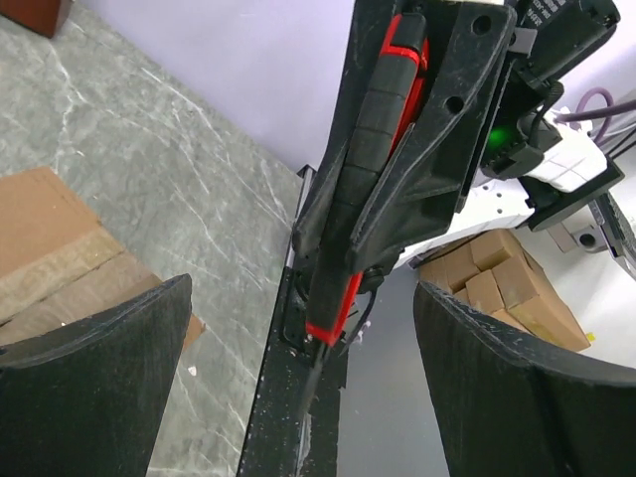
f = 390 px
Prompt: is the camera less than 20 inches away from the surface at (417, 228)
True or false?
Response: true

Prompt: is the camera less than 10 inches away from the surface at (379, 154)
True or false?
Response: true

Prompt: is the camera less than 4 inches away from the surface at (110, 247)
True or false?
Response: false

Prompt: is the camera less than 4 inches away from the surface at (111, 302)
True or false?
Response: false

Prompt: is the camera less than 8.8 inches away from the surface at (585, 146)
True or false?
Response: false

Prompt: is the camera less than 30 inches away from the surface at (167, 48)
True or false?
Response: true

Prompt: I want to know how far the surface at (108, 241) is from the camera. Measure in inches.
Response: Depth: 10.6 inches.

Prompt: Judging from the image, how far is the surface at (110, 247) from the surface at (167, 48)? Measure in inches.
Response: It's about 19.3 inches.

